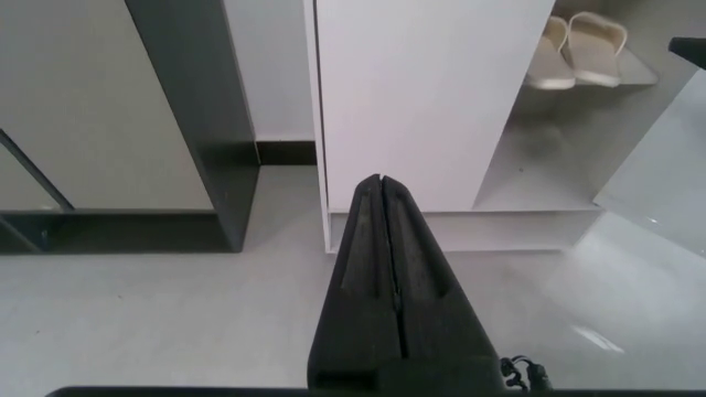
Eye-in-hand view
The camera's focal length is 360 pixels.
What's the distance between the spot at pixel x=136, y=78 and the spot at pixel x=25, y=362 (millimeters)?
about 561 millimeters
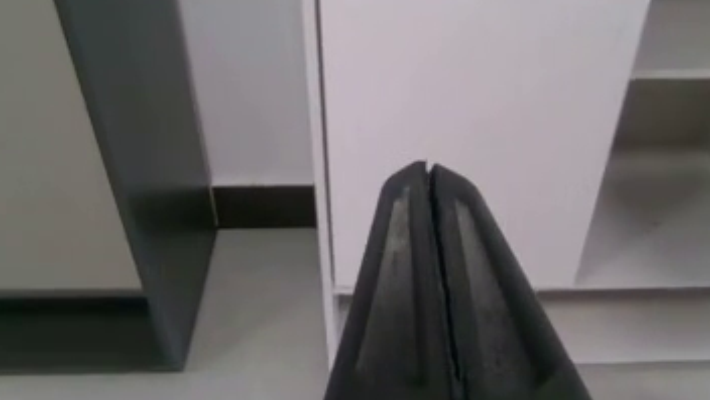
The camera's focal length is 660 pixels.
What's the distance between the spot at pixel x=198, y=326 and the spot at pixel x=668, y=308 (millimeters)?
about 621 millimeters
